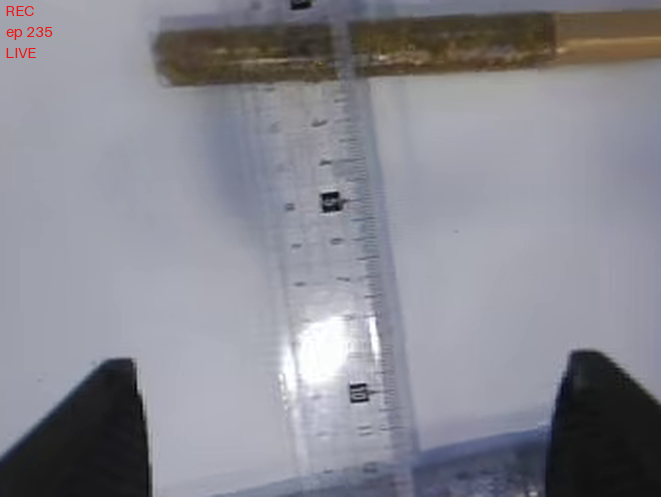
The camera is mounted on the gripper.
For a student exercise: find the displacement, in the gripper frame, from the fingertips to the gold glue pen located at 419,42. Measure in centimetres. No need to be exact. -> 2 centimeters right / 1 centimeter up / 12 centimeters forward.
